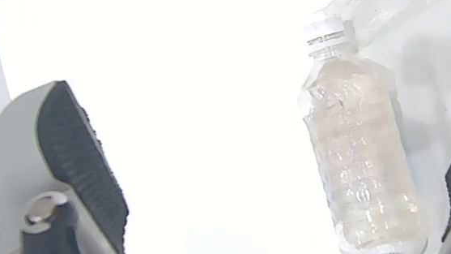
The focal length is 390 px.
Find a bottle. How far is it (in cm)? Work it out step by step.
Position in the image: (346, 92)
Edges: (315, 152), (399, 134)
Size in pixels = √((399 - 315)² + (152 - 134)²) = 86 px
Actual size ≈ 6.3 cm
Depth = focal length · actual size / size in pixels = 390 · 6.3 / 86 = 28.6 cm
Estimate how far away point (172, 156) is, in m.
0.356
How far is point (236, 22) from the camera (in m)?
0.329
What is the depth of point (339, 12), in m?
0.309
